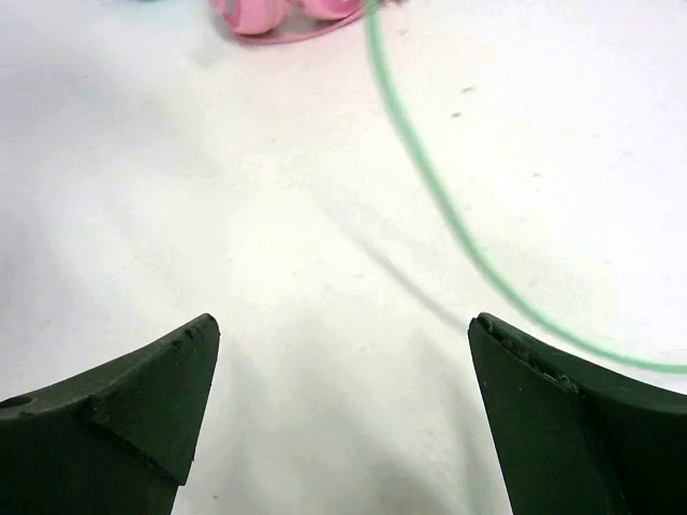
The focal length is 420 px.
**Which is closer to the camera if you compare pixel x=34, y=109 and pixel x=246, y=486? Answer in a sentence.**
Pixel x=246, y=486 sits closer.

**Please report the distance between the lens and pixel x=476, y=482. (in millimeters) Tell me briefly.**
Around 173mm.

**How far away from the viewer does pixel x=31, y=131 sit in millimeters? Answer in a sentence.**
The camera is 338mm from pixel x=31, y=131.

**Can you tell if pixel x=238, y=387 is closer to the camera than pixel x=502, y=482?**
No.

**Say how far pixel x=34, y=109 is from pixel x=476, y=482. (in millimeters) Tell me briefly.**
roughly 428mm

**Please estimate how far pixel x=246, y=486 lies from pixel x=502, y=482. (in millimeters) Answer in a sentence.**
It comes to 109mm.

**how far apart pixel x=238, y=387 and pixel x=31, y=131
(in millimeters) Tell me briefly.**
Roughly 294mm.

